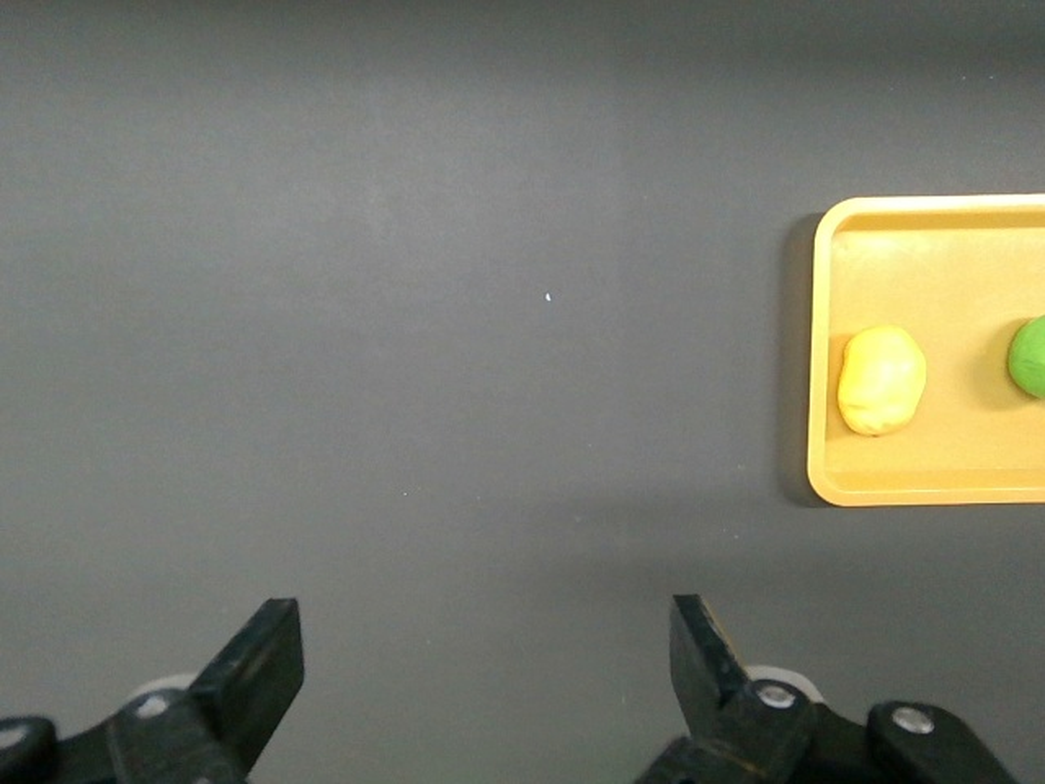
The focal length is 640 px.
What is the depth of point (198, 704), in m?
0.110
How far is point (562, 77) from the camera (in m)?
0.538
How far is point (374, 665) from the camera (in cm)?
59.8
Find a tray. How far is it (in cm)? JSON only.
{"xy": [949, 268], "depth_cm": 55.1}
